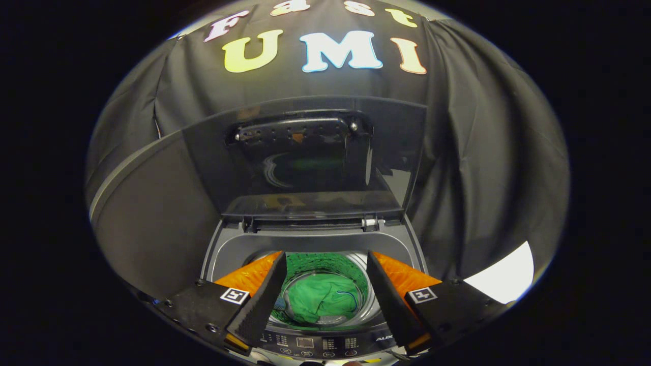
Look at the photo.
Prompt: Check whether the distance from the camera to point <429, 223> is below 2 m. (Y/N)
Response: Y

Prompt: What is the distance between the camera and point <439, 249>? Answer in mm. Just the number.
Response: 772

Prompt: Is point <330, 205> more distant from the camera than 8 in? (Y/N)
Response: Y

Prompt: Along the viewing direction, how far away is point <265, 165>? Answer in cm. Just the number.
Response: 21.7

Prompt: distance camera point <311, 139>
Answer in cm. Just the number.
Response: 19.4

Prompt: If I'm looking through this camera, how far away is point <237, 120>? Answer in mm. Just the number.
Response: 170

